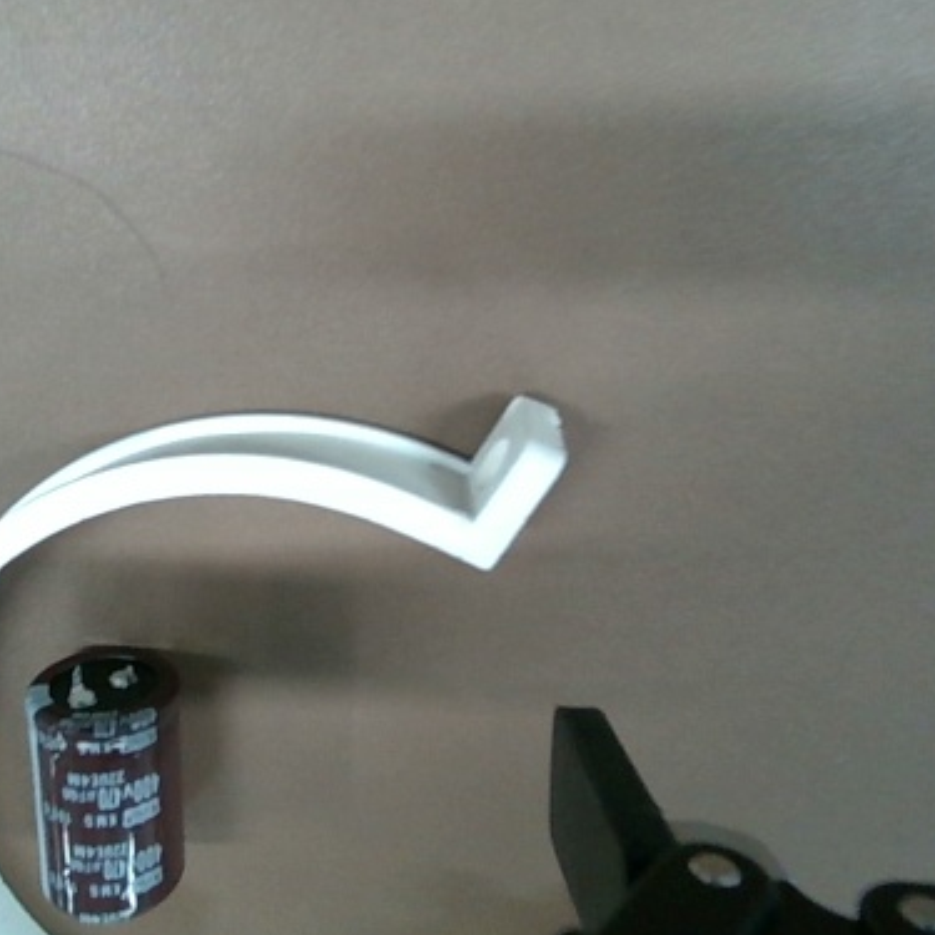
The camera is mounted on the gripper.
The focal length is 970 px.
> Is the dark cylindrical electrolytic capacitor's width under 10 mm? Write 1 for yes and 0 for no.
0
> In the real world, how long is the dark cylindrical electrolytic capacitor in mm? Roughly is fine. Number only.
53
> What distance separates the dark cylindrical electrolytic capacitor from the camera in mm? Roughly is fine. Number only.
184
